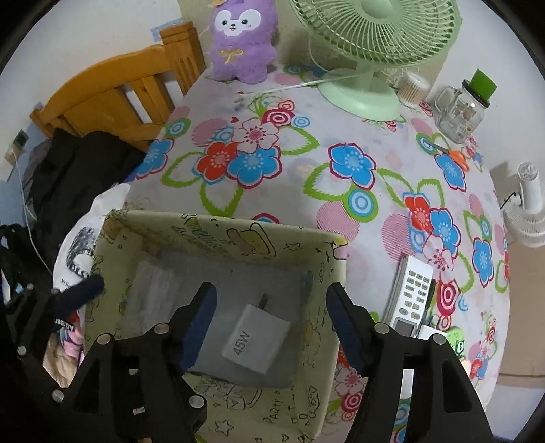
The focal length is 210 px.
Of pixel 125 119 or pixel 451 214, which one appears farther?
pixel 125 119

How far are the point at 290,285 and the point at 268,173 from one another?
0.144m

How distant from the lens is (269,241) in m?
0.147

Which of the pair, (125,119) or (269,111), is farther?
(125,119)

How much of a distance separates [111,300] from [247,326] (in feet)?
0.427

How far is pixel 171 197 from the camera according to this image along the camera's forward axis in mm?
260

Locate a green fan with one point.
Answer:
(371, 44)

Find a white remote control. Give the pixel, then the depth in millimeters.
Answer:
(414, 290), 192 millimeters

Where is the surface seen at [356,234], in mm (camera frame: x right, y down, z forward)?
(101, 1, 236)

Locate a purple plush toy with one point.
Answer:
(242, 44)

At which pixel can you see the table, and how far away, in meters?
(307, 170), 0.266 meters

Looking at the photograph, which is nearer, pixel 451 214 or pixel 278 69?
pixel 451 214

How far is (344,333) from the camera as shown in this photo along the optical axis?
0.271 feet

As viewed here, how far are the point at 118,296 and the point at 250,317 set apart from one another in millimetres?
129

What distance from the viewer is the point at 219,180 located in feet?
0.871

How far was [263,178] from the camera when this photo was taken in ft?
0.866

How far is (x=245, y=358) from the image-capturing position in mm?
162

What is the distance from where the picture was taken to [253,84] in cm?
34.2

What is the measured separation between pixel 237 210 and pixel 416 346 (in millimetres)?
226

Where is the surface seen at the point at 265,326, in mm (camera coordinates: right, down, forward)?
(-5, 82, 172)

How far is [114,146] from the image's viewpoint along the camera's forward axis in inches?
22.86
